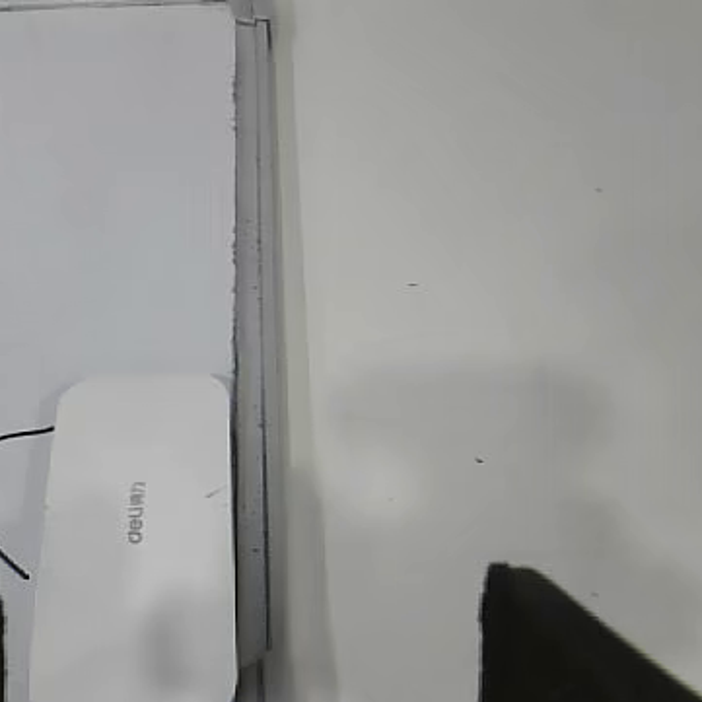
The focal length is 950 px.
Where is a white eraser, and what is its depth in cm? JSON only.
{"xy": [140, 561], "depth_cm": 29.8}
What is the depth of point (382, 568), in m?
0.339
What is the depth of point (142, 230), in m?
0.428
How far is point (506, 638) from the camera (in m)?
0.109
